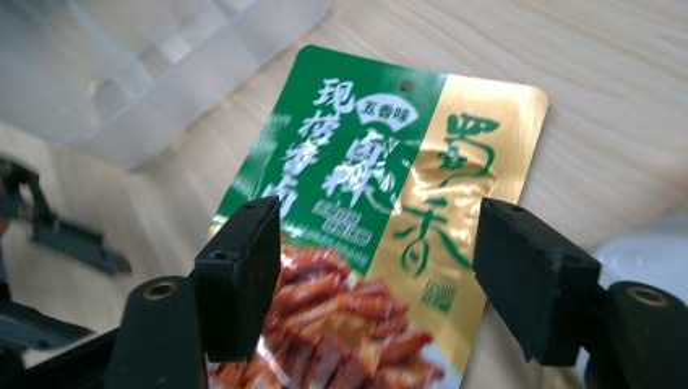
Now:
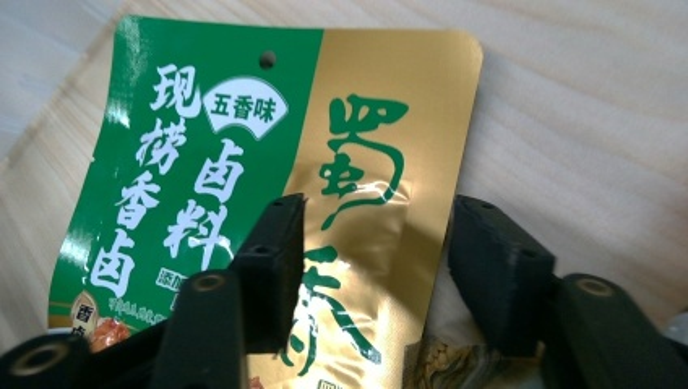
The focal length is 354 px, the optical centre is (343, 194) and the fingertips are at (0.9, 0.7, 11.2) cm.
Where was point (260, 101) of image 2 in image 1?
[398, 109]
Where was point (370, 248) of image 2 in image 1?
[468, 203]
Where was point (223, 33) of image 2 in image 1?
[377, 66]
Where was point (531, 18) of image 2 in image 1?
[575, 84]
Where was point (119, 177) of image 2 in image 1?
[284, 143]
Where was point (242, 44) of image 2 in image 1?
[390, 74]
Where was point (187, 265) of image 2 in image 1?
[338, 202]
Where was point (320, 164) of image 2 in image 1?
[438, 150]
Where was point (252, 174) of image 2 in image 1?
[389, 151]
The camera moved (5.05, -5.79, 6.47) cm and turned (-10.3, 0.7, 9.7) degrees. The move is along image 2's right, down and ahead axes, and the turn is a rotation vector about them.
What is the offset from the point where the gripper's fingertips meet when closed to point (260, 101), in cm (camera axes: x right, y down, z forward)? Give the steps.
Match in image 1: (398, 109)
Lens distortion: small
With the camera's turn undone = (398, 109) rotated by (10.3, -0.7, -9.7) degrees = (375, 30)
Disparity in x = 375 - 260 = 115 px
Pixels from centre = 375 - 343 = 32 px
Depth = (focal length × move right - pixels from centre × move ahead) / disparity = (354 × 5.05 - 32 × 6.47) / 115 = (1787.7 - 207.04) / 115 = 1580.66 / 115 = 13.7 cm
Right of the camera = (x - centre x) × depth / focal length = (260 - 343) × 13.7 / 354 = -3.2 cm
Down from the camera = (y - centre y) × depth / focal length = (101 - 194) × 13.7 / 354 = -3.6 cm
From the fingertips = (right, down, depth) - fingertips = (-3.2, -3.6, 13.7) - (0.9, 0.7, 11.2) = (-4.1, -4.3, 2.5) cm
Between the fingers? no
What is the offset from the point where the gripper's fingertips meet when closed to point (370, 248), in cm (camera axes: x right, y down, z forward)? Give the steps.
Match in image 1: (468, 203)
Lens distortion: small
With the camera's turn undone = (468, 203) rotated by (10.3, -0.7, -9.7) degrees = (460, 118)
Disparity in y = 118 - 248 = -130 px
Pixels from centre = 118 - 194 = -76 px
Depth = (focal length × move down - pixels from centre × move ahead) / disparity = (354 × (-5.79) - (-76) × 6.47) / (-130) = (-2049.66 - (-491.72)) / (-130) = -1557.94 / (-130) = 12.0 cm
Right of the camera = (x - centre x) × depth / focal length = (370 - 343) × 12.0 / 354 = 0.9 cm
Down from the camera = (y - centre y) × depth / focal length = (248 - 194) × 12.0 / 354 = 1.8 cm
From the fingertips = (right, down, depth) - fingertips = (0.9, 1.8, 12.0) - (0.9, 0.7, 11.2) = (0.0, 1.1, 0.8) cm
Between the fingers? maybe
